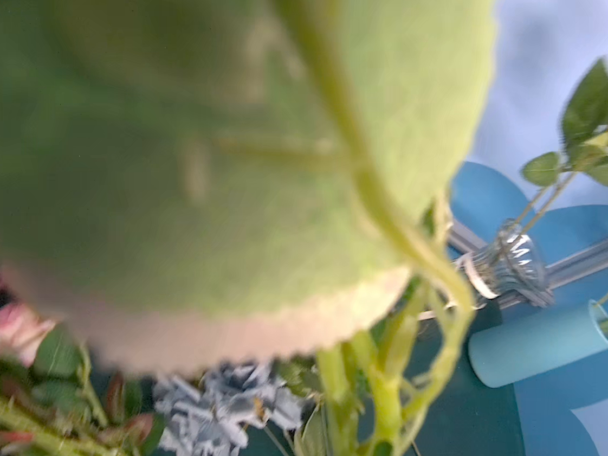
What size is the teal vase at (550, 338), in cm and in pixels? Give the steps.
Physical size ≈ 20.8 cm
Edges: (471, 365), (602, 321)
Apparent size = sqrt((602 - 471)^2 + (365 - 321)^2) = 138 px
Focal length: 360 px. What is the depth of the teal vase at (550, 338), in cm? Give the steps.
Depth = focal length * physical size / apparent size = 360 * 20.8 / 138 = 54.3 cm
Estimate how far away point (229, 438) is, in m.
0.306
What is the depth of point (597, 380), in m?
0.641
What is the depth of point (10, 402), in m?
0.235
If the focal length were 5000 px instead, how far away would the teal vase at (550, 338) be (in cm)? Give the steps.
Depth = focal length * physical size / apparent size = 5000 * 20.8 / 138 = 753.6 cm
